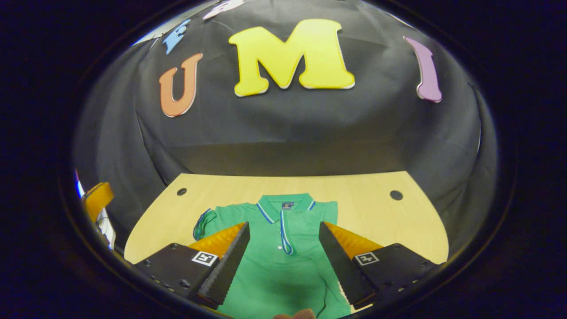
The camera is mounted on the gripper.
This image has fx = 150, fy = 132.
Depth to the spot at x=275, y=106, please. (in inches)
The depth is 14.9 inches.

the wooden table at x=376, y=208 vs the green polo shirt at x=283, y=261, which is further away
That's the wooden table.

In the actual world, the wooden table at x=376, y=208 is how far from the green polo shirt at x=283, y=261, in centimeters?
My estimate is 31.8 centimeters.

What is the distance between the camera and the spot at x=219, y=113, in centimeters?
The depth is 41.3 centimeters.

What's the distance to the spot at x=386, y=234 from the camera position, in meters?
Roughly 0.257 meters from the viewpoint.

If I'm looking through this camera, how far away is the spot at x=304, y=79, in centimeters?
It's about 32.1 centimeters away.

